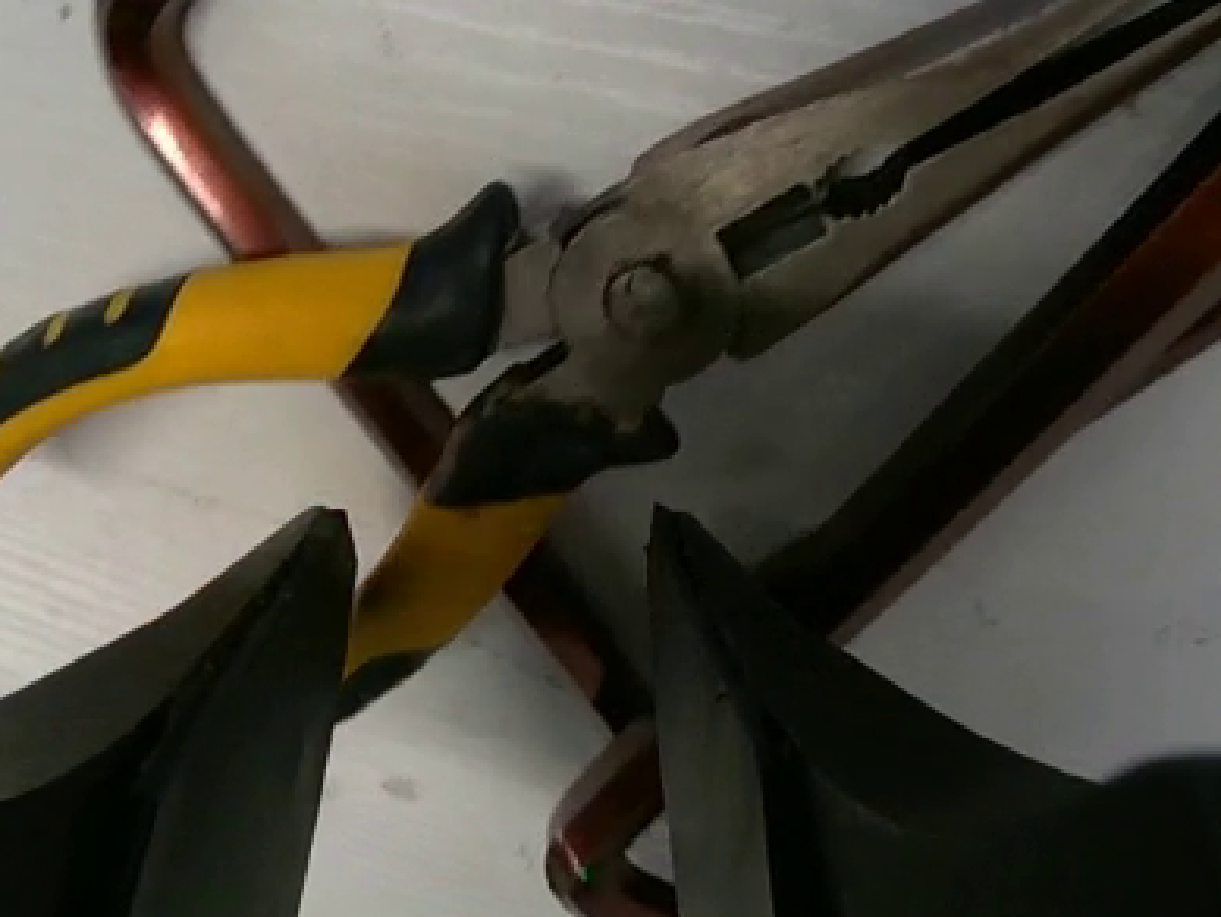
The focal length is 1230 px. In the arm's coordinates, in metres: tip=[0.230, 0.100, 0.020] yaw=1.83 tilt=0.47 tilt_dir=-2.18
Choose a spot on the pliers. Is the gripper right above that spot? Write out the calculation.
Pliers: at (742, 227)
Spot straight below the gripper: (498, 541)
Error right in the picture ≈ 0.027 m
Error up in the picture ≈ 0.044 m
Picture right, in the arm's axes = (cos(yaw), sin(yaw)) = (cos(1.83), sin(1.83)) = (-0.256, 0.967)
Picture up, in the arm's axes = (-sin(yaw), cos(yaw)) = (-0.967, -0.256)
Move = error right × picture right + error up × picture up = 0.027 × (-0.256, 0.967) + 0.044 × (-0.967, -0.256) = (-0.049, 0.015) m
Target = tip + move = (0.230, 0.100) + (-0.049, 0.015) = (0.181, 0.115) m
Length of the move = √((-0.049)² + 0.015²) = 0.051 m
Lined up (within 0.02 m)? 0.051 ≥ 0.02, so no
